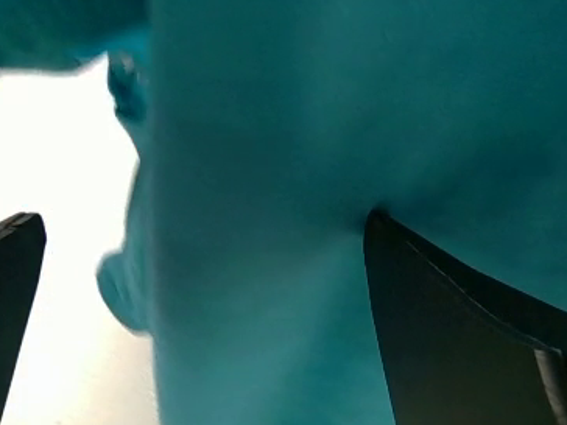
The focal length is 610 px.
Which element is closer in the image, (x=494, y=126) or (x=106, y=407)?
(x=494, y=126)

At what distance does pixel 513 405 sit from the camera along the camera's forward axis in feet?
0.261

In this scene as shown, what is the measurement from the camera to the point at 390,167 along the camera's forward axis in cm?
14.2

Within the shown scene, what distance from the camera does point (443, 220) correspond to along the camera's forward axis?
0.497ft

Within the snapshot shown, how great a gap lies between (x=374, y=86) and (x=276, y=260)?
53mm

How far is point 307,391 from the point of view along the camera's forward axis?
19.8 cm

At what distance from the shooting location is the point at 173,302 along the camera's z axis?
0.559 feet

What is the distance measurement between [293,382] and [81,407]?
308 millimetres

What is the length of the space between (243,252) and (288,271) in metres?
0.013

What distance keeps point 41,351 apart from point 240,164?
39.6cm

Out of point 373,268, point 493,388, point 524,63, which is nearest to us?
point 493,388

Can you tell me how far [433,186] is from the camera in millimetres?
146

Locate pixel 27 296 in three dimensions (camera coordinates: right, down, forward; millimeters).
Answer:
(-59, 19, 138)

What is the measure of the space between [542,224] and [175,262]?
3.54 inches

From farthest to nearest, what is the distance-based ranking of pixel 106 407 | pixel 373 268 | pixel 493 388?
pixel 106 407 → pixel 373 268 → pixel 493 388

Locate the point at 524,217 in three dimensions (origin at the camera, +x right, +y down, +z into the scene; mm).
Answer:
(56, 1, 148)

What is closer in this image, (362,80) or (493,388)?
(493,388)

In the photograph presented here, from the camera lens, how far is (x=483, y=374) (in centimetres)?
8.8

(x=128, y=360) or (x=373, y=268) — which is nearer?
(x=373, y=268)

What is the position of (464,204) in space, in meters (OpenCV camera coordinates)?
(0.042, -0.002, 0.148)

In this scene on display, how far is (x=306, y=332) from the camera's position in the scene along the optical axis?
17.8 cm

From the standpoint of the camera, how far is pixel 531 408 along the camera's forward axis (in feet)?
0.245
